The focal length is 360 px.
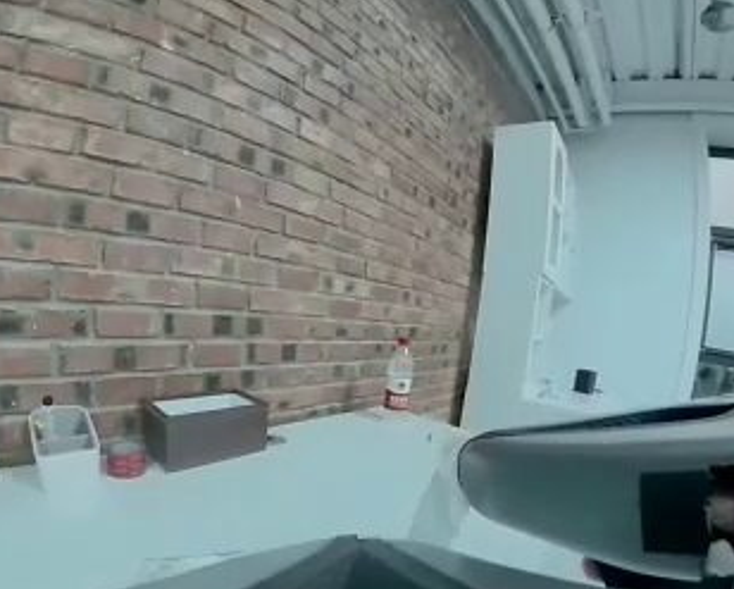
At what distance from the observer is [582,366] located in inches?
80.80

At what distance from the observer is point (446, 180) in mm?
1329

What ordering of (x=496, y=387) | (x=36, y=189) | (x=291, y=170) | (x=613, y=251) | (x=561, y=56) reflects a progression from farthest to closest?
1. (x=613, y=251)
2. (x=561, y=56)
3. (x=496, y=387)
4. (x=291, y=170)
5. (x=36, y=189)

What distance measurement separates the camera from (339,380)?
0.949 metres

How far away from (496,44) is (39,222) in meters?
2.092

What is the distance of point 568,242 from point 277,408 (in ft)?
5.555

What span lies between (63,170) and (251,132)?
1.212 ft

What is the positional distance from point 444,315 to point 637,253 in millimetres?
1572

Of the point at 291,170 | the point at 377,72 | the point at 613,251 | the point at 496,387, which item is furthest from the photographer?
the point at 613,251

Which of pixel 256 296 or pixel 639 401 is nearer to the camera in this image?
pixel 256 296

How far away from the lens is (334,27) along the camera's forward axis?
2.851ft

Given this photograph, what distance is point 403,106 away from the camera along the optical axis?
1.106 metres

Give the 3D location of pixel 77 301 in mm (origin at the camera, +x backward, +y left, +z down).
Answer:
(-480, 457, -6)

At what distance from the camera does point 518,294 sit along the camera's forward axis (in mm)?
1367

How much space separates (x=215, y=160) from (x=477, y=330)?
1142 millimetres

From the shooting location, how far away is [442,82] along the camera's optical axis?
1284 millimetres

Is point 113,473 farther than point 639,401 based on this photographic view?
No

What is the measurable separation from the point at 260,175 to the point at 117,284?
0.363 meters

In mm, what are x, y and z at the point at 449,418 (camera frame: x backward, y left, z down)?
(-1485, -364, 533)

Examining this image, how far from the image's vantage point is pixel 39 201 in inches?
16.94

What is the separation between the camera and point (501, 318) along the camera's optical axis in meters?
1.389

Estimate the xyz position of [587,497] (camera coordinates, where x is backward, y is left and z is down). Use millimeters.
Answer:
(-71, -55, 47)

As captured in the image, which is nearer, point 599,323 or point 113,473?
point 113,473
